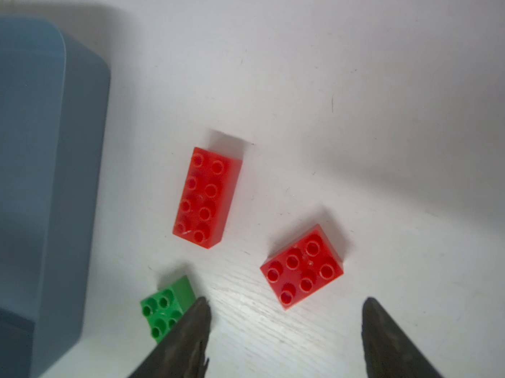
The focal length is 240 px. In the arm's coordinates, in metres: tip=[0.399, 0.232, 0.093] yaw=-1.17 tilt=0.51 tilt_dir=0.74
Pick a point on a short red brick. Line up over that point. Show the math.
Short red brick: pixel (302, 266)
Where the gripper would land: (301, 258)
Offset right in the picture: about 0.001 m
Offset up in the picture: about -0.006 m
Picture right, in the arm's axes = (cos(yaw), sin(yaw)) = (cos(-1.17), sin(-1.17)) = (0.390, -0.921)
Picture up, in the arm's axes = (-sin(yaw), cos(yaw)) = (0.921, 0.390)
Move = offset right * picture right + offset up * picture up = 0.001 * (0.390, -0.921) + (-0.006) * (0.921, 0.390) = (-0.005, -0.003) m
New position = tip + move = (0.399, 0.232) + (-0.005, -0.003) = (0.394, 0.229) m
Distance to move = sqrt((-0.005)^2 + (-0.003)^2) = 0.006 m
Lined up before the move (within 0.02 m)? 0.006 < 0.02, so yes
